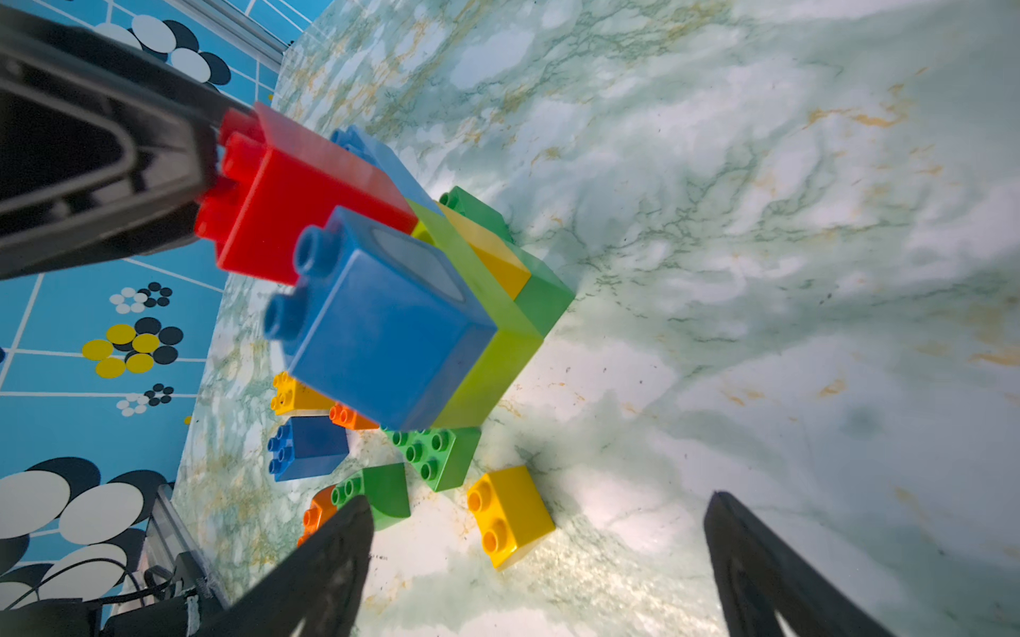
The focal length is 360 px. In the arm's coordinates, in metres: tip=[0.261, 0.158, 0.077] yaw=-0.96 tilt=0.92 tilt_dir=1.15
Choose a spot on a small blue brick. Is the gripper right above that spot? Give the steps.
Small blue brick: pixel (384, 328)
Where the gripper would land: (623, 482)
Offset right in the picture ≈ -0.004 m
Offset up in the picture ≈ 0.038 m
Picture right, in the arm's axes = (cos(yaw), sin(yaw)) = (cos(-0.96), sin(-0.96)) = (0.574, -0.819)
Picture up, in the arm's axes = (-sin(yaw), cos(yaw)) = (0.819, 0.574)
Move = offset right × picture right + offset up × picture up = -0.004 × (0.574, -0.819) + 0.038 × (0.819, 0.574) = (0.029, 0.025) m
New position = tip + move = (0.261, 0.158) + (0.029, 0.025) = (0.290, 0.183) m
Length of the move = √(0.029² + 0.025²) = 0.038 m
Lined up (within 0.02 m)? 0.038 ≥ 0.02, so no
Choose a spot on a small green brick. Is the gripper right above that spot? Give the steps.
Small green brick: pixel (437, 452)
Where the gripper would land: (623, 482)
Offset right in the picture ≈ -0.093 m
Offset up in the picture ≈ 0.008 m
Picture right, in the arm's axes = (cos(yaw), sin(yaw)) = (cos(-0.96), sin(-0.96)) = (0.574, -0.819)
Picture up, in the arm's axes = (-sin(yaw), cos(yaw)) = (0.819, 0.574)
Move = offset right × picture right + offset up × picture up = -0.093 × (0.574, -0.819) + 0.008 × (0.819, 0.574) = (-0.047, 0.081) m
New position = tip + move = (0.261, 0.158) + (-0.047, 0.081) = (0.214, 0.239) m
Length of the move = √((-0.047)² + 0.081²) = 0.094 m
Lined up (within 0.02 m)? 0.094 ≥ 0.02, so no
